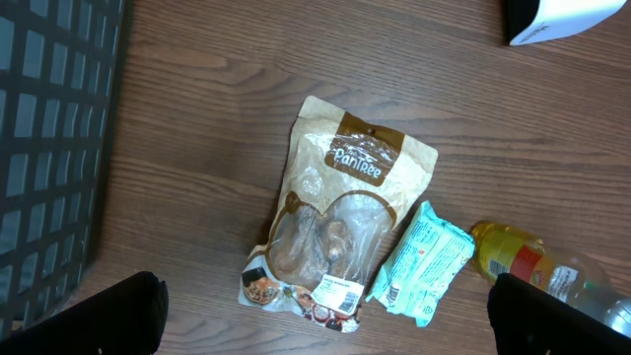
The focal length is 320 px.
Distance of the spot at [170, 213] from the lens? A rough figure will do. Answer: 34 centimetres.
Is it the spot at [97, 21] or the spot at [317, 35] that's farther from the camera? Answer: The spot at [317, 35].
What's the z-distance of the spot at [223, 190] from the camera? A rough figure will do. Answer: 35 centimetres.
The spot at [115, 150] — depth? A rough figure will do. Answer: 33 centimetres.
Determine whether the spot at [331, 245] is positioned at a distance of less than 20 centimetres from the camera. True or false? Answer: False.
